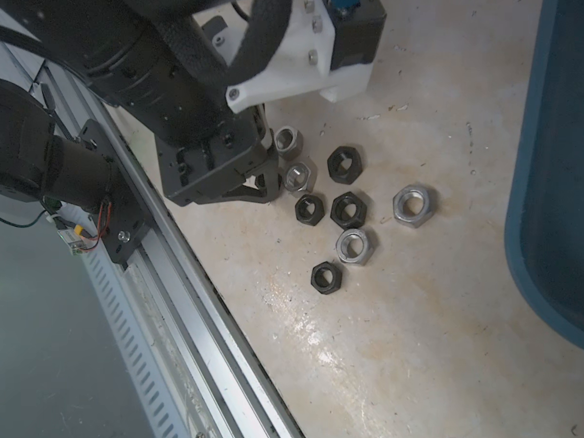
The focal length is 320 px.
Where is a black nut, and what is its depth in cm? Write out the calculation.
Location: (343, 174)
Endpoints: (344, 146), (344, 183)
Size in the image = 183 - 146 = 37 px
True size ~ 2.7 cm
Distance from the camera = focal length * true size / size in the image = 320 * 2.7 / 37 = 23.4 cm
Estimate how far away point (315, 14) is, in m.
0.165
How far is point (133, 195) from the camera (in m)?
0.354
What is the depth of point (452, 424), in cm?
19.9
